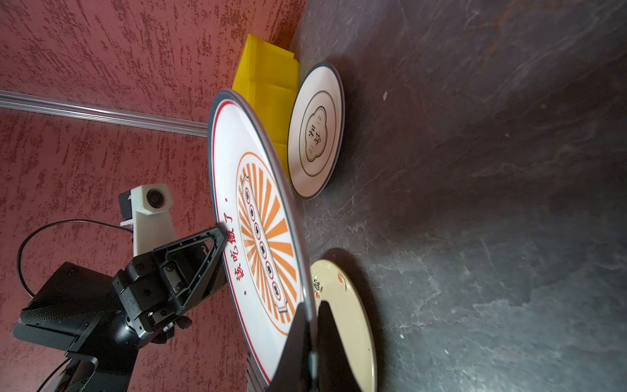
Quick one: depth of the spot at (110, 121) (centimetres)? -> ~70.7 centimetres.
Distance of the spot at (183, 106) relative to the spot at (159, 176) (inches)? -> ~9.1 inches.
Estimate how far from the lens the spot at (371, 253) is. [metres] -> ~0.221 metres.
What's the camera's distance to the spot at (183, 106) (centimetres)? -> ~71.7 centimetres.
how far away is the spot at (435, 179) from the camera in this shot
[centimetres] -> ~16.3 centimetres.
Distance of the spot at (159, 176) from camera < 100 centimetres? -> Yep.
